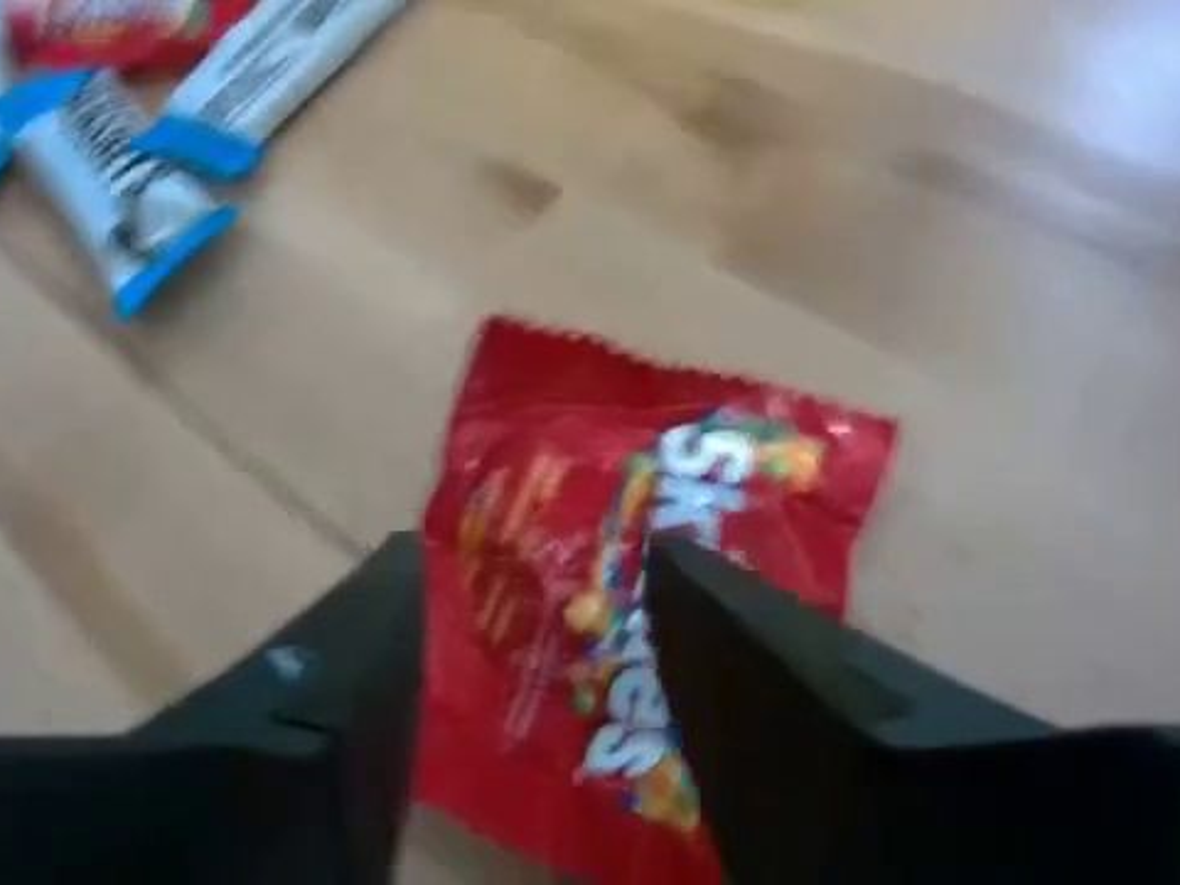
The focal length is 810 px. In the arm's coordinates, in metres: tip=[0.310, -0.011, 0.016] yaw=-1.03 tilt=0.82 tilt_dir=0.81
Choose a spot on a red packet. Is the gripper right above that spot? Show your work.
Red packet: pixel (613, 446)
Spot straight below the gripper: (581, 607)
Error right in the picture ≈ 0.007 m
Error up in the picture ≈ 0.027 m
Picture right, in the arm's axes = (cos(yaw), sin(yaw)) = (cos(-1.03), sin(-1.03)) = (0.515, -0.857)
Picture up, in the arm's axes = (-sin(yaw), cos(yaw)) = (0.857, 0.515)
Move = error right × picture right + error up × picture up = 0.007 × (0.515, -0.857) + 0.027 × (0.857, 0.515) = (0.027, 0.008) m
Goal = tip + move = (0.310, -0.011) + (0.027, 0.008) = (0.337, -0.003) m
Distance to move = √(0.027² + 0.008²) = 0.028 m
Lined up (within 0.02 m)? 0.028 ≥ 0.02, so no
